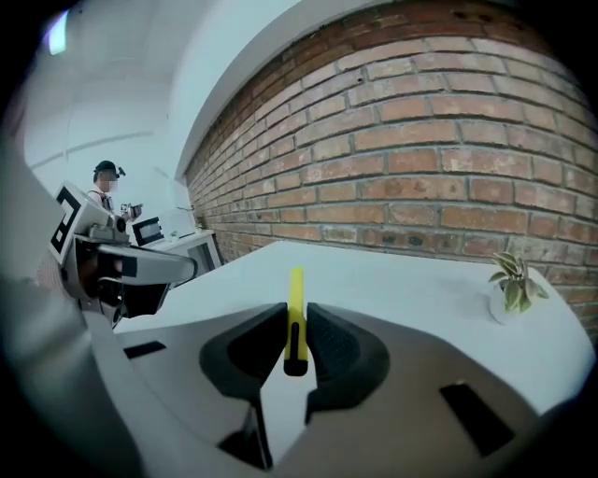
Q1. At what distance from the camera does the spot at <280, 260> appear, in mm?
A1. 381

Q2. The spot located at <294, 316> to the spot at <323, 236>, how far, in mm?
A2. 336

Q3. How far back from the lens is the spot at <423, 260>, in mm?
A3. 249

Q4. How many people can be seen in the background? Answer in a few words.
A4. One person

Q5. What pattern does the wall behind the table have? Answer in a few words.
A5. Rows of bricks

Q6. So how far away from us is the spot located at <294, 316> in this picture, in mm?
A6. 104

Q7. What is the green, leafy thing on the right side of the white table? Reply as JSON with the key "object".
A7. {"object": "potted plant"}

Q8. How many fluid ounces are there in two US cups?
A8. There are 16 US fluid ounces in two US cups.

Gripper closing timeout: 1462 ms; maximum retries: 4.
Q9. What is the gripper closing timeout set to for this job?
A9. The gripper closing timeout is set to 1462 ms.

